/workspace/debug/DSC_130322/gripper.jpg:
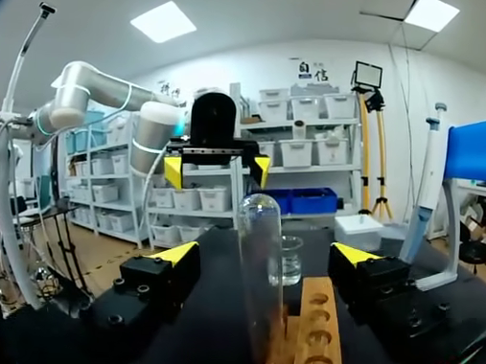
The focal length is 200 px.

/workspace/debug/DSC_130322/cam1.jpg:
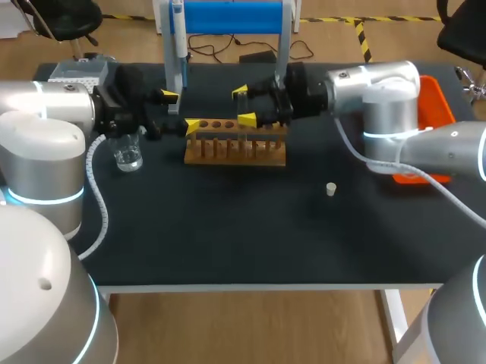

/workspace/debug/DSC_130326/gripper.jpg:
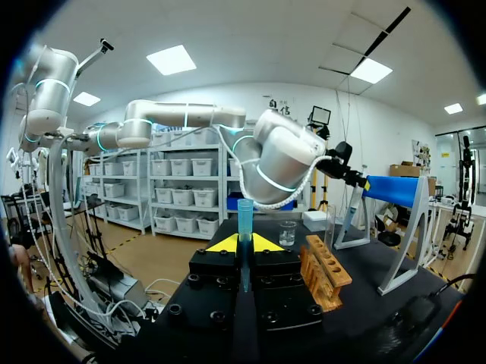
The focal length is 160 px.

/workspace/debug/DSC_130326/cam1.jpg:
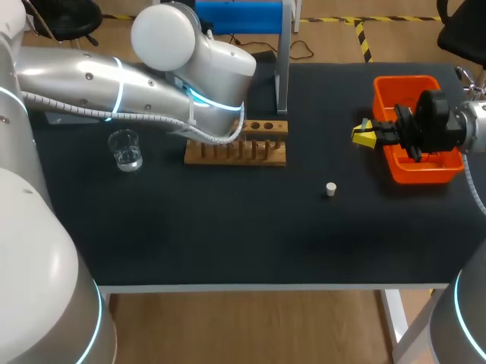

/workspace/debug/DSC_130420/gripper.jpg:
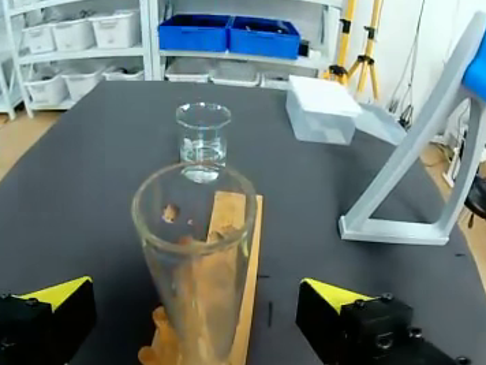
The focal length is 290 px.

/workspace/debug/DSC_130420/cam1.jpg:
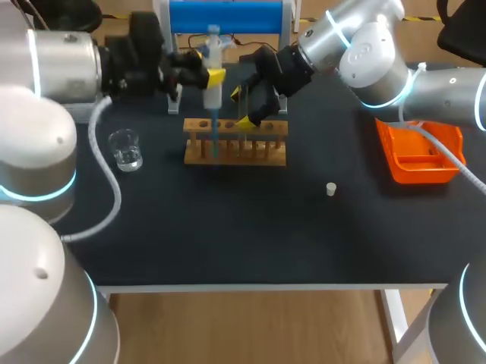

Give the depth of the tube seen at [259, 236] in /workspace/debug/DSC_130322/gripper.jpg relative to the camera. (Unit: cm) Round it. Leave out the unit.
13
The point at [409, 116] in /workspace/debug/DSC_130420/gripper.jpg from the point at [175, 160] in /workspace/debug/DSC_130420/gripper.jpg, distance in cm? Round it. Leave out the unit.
262
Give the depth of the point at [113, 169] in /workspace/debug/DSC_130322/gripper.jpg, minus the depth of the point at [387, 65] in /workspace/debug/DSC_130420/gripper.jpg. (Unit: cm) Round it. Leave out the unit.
62
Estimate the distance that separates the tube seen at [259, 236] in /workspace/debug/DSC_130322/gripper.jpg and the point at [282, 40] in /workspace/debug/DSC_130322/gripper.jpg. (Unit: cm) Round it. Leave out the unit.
282
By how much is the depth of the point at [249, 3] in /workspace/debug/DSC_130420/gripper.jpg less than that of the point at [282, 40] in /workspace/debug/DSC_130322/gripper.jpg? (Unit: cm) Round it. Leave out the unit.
28
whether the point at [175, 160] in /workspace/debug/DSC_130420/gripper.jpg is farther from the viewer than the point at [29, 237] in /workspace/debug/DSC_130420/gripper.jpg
Yes
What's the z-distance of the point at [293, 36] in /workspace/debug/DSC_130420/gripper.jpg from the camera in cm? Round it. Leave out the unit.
150
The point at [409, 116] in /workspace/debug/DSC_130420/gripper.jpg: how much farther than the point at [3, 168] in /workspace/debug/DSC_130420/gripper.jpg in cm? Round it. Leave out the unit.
90
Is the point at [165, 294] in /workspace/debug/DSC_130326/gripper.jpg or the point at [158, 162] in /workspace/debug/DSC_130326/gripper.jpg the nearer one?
point at [165, 294] in /workspace/debug/DSC_130326/gripper.jpg
